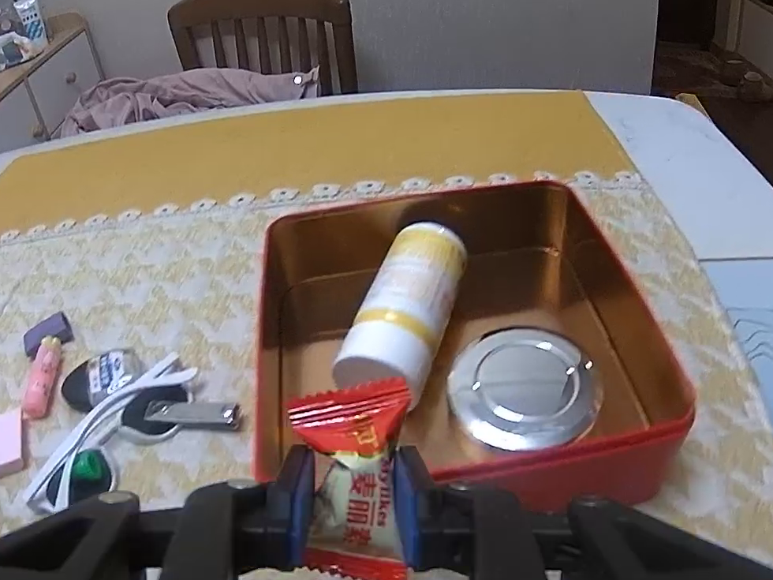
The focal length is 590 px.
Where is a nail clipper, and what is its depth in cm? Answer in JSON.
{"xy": [196, 413], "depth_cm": 31.2}
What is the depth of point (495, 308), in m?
0.34
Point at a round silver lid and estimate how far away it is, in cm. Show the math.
Pixel: (527, 395)
Edges: (447, 389), (599, 389)
Span in pixels = 599 − 447 = 152 px
True span ≈ 7.3 cm
Depth = focal length × true span / span in pixels = 590 × 7.3 / 152 = 28.3 cm
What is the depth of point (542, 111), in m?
0.52
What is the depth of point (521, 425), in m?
0.25
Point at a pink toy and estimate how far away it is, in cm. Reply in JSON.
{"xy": [42, 379], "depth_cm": 33.7}
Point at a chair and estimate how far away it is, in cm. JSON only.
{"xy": [263, 28], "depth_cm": 109.7}
